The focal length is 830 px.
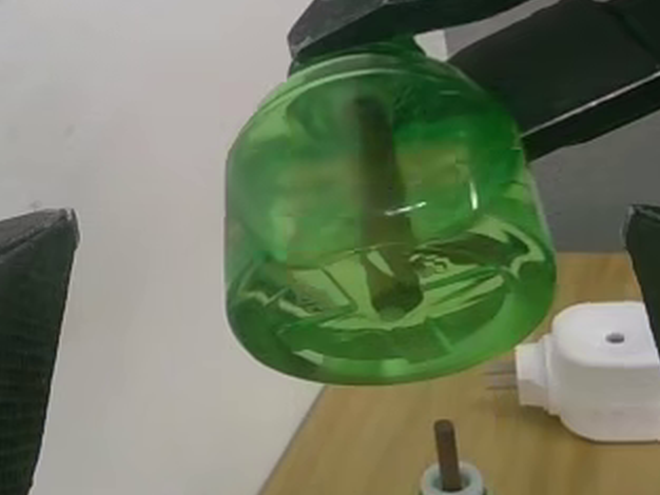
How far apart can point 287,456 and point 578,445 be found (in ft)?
0.446

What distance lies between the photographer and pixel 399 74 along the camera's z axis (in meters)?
0.116

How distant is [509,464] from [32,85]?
0.858 feet

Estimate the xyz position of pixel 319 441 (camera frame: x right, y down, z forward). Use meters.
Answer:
(-0.006, 0.095, 0.419)

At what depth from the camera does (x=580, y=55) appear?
143 millimetres

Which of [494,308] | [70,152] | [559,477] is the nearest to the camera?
[494,308]

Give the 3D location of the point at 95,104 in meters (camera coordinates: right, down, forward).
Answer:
(-0.079, -0.048, 0.271)

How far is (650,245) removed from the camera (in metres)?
0.101

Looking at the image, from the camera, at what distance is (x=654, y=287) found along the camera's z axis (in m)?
0.100

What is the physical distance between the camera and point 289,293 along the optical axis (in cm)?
11.7

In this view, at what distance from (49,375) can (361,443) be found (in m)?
0.335

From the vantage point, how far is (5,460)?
0.251 feet

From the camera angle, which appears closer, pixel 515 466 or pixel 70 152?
pixel 70 152

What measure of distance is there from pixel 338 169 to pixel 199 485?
25.6cm

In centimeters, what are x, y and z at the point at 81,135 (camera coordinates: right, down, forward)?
(-8.2, -3.7, 26.5)

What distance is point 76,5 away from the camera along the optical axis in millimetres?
259

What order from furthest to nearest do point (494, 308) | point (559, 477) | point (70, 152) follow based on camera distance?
point (559, 477)
point (70, 152)
point (494, 308)

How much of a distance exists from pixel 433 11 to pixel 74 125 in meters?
0.175

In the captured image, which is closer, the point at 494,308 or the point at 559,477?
the point at 494,308

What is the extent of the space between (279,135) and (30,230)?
4.2 centimetres

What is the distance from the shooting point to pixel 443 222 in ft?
0.373

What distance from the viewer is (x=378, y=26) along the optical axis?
0.118 meters
